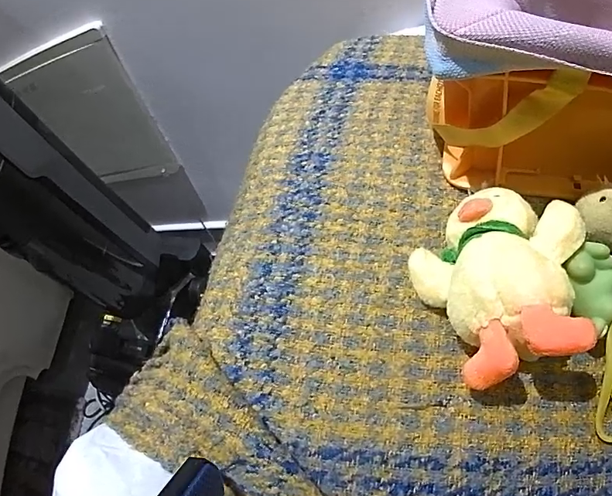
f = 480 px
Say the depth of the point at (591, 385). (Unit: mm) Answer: 220 mm
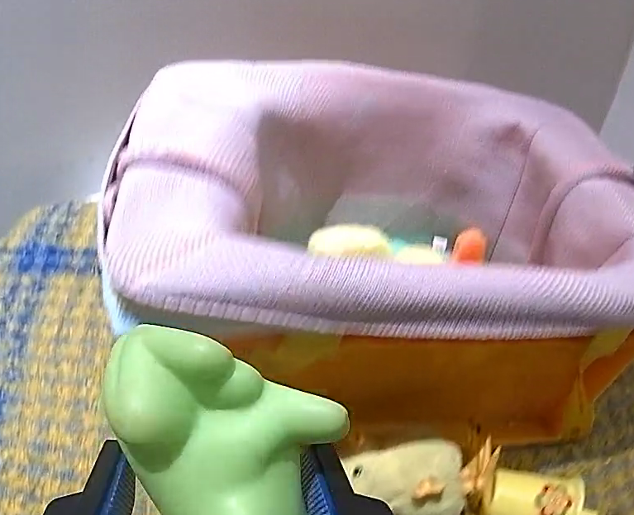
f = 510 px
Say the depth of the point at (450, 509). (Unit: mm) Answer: 220 mm
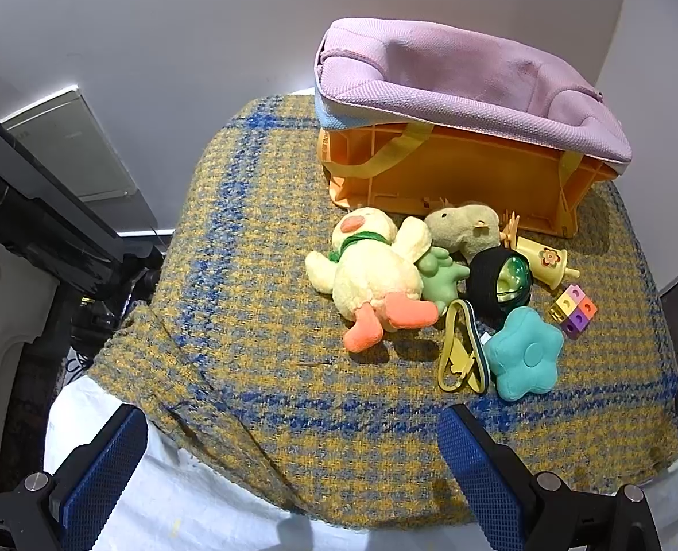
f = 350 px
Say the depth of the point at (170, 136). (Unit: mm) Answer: 607 mm
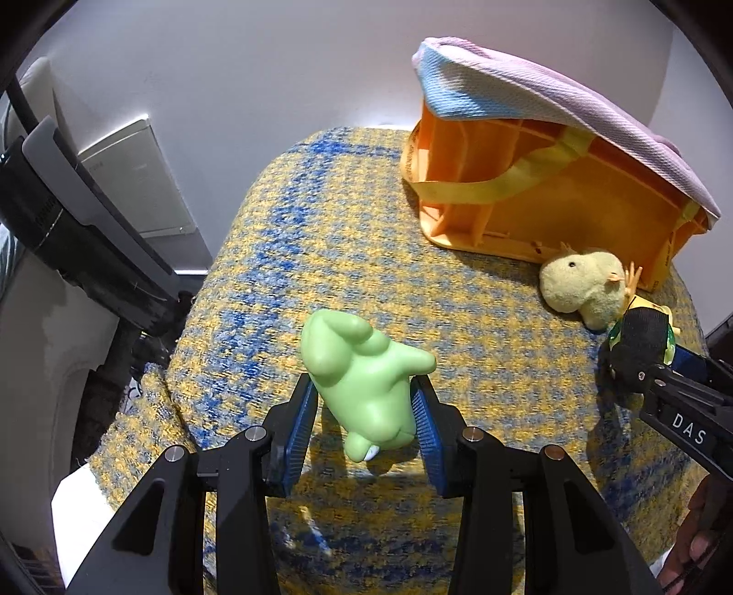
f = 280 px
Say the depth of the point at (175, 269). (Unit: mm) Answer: 729 mm
